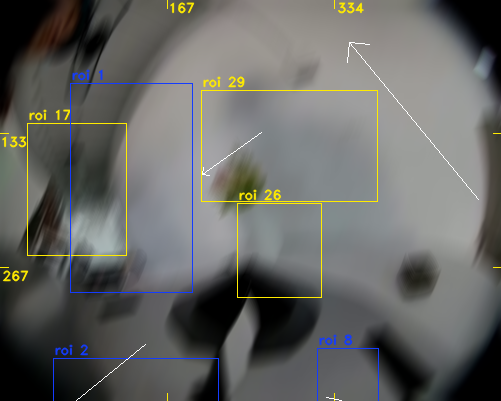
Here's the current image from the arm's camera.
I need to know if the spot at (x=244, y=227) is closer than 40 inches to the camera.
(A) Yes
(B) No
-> A
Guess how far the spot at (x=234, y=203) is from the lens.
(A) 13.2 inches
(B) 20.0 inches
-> A
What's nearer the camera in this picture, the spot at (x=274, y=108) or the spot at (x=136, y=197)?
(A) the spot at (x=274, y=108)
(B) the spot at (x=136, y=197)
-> A
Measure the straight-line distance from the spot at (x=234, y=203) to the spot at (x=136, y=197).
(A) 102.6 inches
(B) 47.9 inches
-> B
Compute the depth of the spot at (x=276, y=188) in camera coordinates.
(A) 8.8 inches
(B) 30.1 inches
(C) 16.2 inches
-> C
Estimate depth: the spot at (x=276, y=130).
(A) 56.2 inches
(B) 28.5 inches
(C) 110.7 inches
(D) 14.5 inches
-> D
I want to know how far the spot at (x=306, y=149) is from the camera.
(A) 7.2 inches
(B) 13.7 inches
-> B
